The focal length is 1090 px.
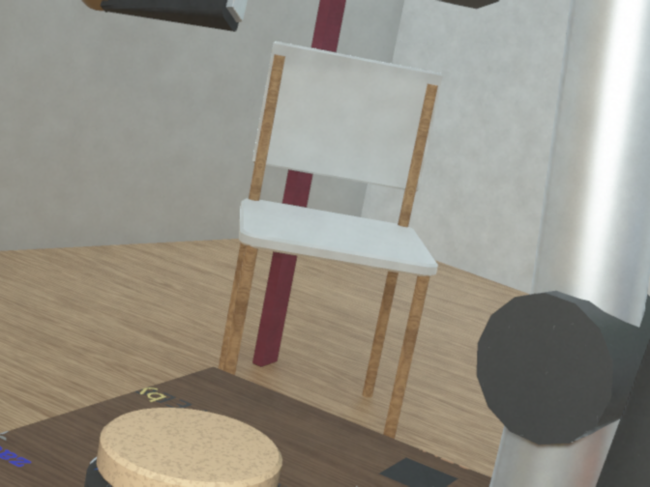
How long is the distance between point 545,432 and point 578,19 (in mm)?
240

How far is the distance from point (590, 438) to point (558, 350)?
0.06m

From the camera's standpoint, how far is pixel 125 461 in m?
0.46

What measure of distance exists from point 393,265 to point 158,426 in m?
1.87

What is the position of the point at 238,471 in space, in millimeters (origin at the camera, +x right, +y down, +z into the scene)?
(-37, 98, 470)

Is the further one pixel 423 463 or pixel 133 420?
pixel 423 463

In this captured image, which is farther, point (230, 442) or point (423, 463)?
point (423, 463)

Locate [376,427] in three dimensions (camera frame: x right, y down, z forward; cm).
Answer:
(12.5, 44.5, 264.1)

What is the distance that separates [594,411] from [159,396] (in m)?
0.42

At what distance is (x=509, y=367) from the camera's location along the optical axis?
64.6 centimetres

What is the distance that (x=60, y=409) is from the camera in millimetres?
2395

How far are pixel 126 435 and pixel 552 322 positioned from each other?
0.26 metres

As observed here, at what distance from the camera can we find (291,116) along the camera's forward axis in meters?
2.67

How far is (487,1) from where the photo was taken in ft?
2.76

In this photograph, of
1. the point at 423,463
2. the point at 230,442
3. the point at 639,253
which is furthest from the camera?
the point at 423,463

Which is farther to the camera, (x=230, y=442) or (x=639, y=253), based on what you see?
(x=639, y=253)

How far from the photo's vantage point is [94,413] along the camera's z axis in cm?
85.7

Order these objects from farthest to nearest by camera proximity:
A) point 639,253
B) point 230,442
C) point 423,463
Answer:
point 423,463
point 639,253
point 230,442

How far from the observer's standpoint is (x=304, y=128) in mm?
2679

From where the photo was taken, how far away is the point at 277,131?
267.6 cm

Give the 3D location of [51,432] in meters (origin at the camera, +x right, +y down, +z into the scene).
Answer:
(-0.201, 0.139, 0.808)

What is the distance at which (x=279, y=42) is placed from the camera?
2.63m
